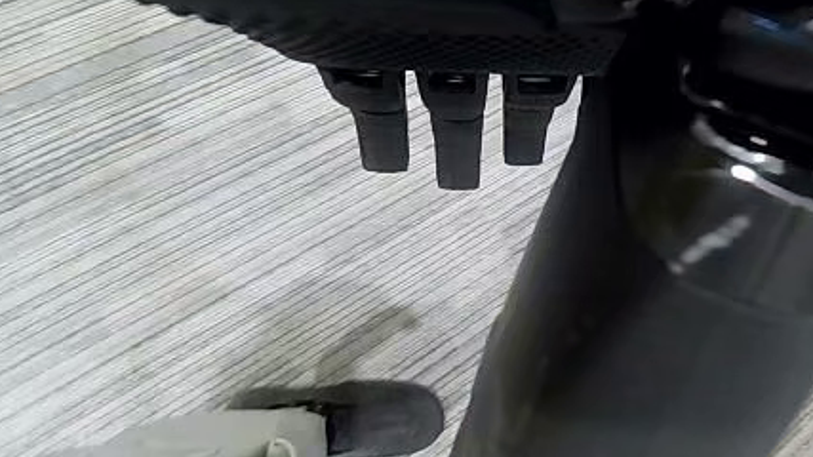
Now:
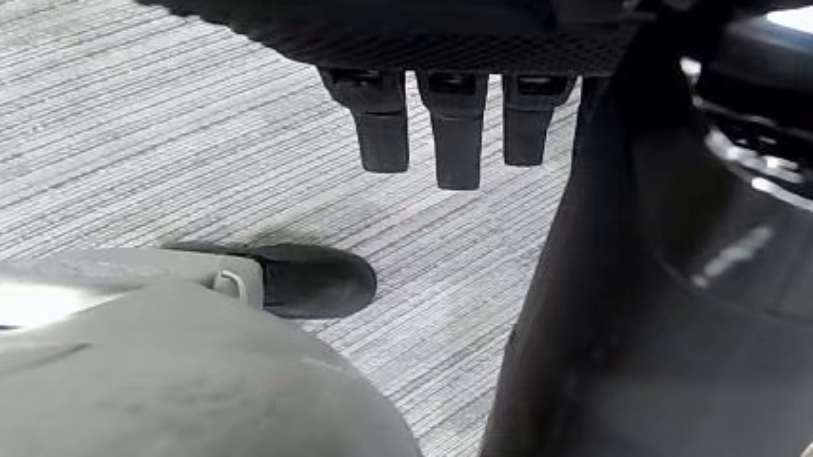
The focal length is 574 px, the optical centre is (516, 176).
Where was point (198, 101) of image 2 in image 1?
[262, 245]
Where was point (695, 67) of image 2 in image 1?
moved
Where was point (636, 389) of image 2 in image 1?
moved
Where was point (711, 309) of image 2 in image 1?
on the gripper
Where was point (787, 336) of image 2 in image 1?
on the gripper
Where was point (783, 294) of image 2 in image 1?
on the gripper
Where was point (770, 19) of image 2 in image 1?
moved
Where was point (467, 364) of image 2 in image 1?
out of view
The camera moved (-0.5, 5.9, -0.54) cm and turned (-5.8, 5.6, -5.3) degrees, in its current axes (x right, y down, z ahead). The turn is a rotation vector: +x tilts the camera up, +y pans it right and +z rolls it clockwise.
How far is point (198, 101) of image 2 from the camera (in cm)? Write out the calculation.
In image 1: (262, 245)
Lens distortion: small
Corrected for the turn = (262, 245) rotated by (5.8, -5.6, 5.3) degrees = (190, 161)
Shift in y = 161 - 101 = 60 px
Pixels from centre = 161 - 176 = -15 px
Depth = (focal length * move down - pixels from centre * move ahead) / shift = (574 * 5.9 - (-15) * (-0.54)) / 60 = (3386.6 - 8.1) / 60 = 3378.5 / 60 = 56.3 cm
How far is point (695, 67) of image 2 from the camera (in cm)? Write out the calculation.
In image 1: it moved, so can't triangulate
Depth: about 6.6 cm
